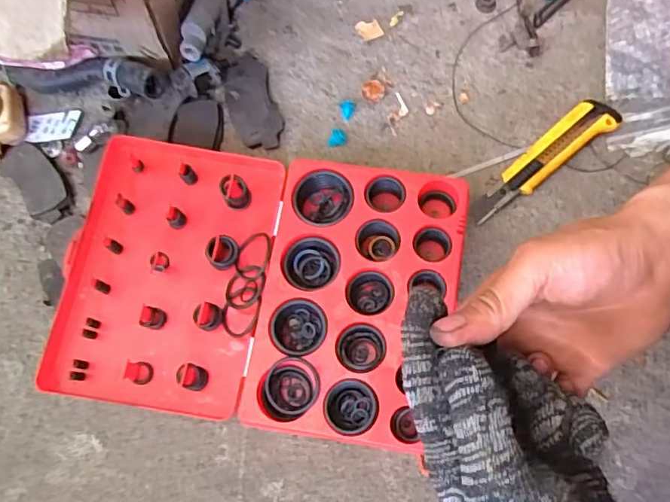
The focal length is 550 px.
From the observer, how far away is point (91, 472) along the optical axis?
0.479 metres

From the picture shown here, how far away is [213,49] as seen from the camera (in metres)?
0.587

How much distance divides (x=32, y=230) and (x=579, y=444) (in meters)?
0.524

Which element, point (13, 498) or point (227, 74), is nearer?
point (13, 498)

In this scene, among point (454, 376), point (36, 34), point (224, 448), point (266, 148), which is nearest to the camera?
point (454, 376)

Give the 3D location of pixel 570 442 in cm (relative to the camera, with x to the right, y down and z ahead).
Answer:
(11.4, 9.3, 25.7)

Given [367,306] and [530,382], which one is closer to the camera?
[530,382]

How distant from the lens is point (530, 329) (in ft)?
1.010

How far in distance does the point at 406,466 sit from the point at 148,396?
0.225 metres

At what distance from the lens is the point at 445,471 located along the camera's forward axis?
252 millimetres

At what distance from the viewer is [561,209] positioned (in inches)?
19.71

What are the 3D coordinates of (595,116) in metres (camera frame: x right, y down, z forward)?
(0.248, -0.128, 0.512)

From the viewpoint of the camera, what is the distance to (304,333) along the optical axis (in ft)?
1.548

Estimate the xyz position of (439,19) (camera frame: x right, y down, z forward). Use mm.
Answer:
(110, -244, 583)

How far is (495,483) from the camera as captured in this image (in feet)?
0.715

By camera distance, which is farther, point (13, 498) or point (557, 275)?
point (13, 498)

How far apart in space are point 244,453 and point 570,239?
0.328 metres

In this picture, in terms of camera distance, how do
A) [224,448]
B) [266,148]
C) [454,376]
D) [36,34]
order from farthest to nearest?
1. [266,148]
2. [224,448]
3. [36,34]
4. [454,376]

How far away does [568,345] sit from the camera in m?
0.303

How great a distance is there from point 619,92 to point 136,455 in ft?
1.804

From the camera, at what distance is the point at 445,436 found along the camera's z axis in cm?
25.6

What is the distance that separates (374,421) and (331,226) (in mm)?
165

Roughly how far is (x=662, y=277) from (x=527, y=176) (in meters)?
0.247
